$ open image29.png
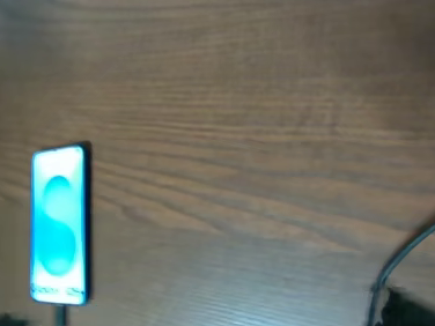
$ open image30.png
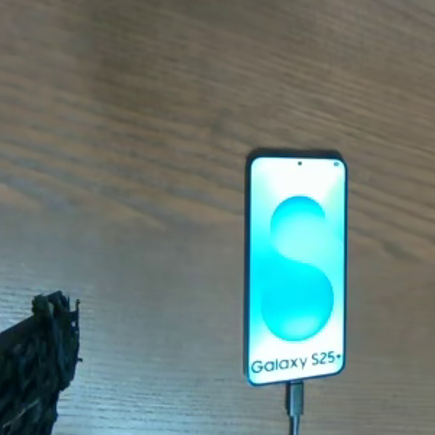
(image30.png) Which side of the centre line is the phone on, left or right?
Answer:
Right
